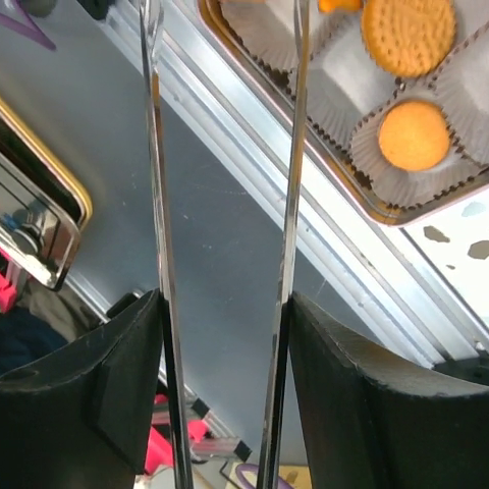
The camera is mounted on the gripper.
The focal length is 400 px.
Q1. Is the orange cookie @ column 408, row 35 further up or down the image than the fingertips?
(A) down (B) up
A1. B

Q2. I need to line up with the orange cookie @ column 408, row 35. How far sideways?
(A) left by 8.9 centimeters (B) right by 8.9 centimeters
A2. B

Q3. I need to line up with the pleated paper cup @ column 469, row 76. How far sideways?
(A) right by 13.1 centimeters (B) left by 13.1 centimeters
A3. A

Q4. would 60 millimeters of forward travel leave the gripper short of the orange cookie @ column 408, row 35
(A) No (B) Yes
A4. B

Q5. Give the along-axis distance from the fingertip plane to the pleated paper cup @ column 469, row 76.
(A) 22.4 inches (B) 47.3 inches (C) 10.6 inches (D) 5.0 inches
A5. D

